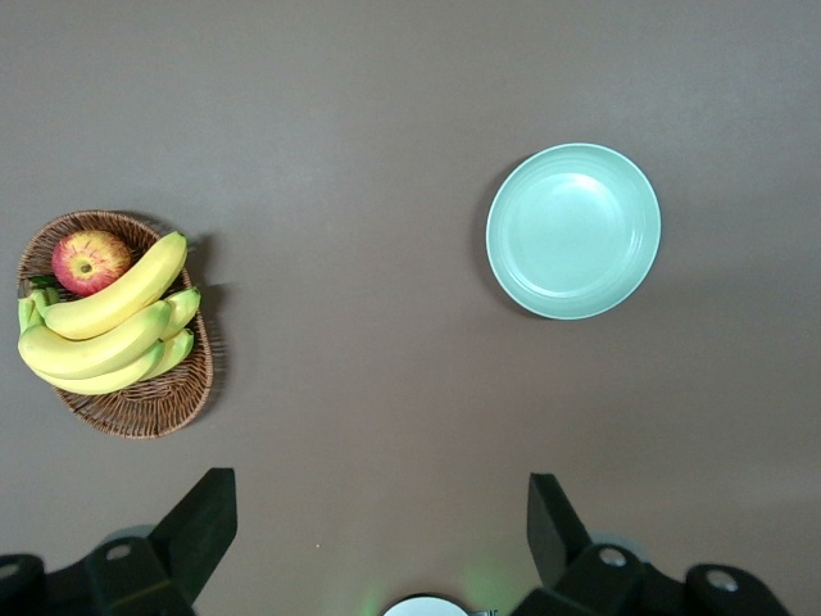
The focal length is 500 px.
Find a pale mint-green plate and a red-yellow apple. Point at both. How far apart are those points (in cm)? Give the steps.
Pale mint-green plate: pixel (574, 221), depth ≈ 58.0 cm
Red-yellow apple: pixel (90, 259), depth ≈ 53.0 cm
Difference in the image plane ≈ 53.7 cm
Depth difference = 58.0 - 53.0 = 5.0 cm
Distance = √(difference in the image plane² + depth difference²) = √(53.7² + 5.0²) = 53.9 cm
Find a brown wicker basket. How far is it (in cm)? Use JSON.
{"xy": [149, 410], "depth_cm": 62.2}
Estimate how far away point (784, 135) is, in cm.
56.3
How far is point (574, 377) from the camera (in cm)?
62.6
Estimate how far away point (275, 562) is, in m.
0.687
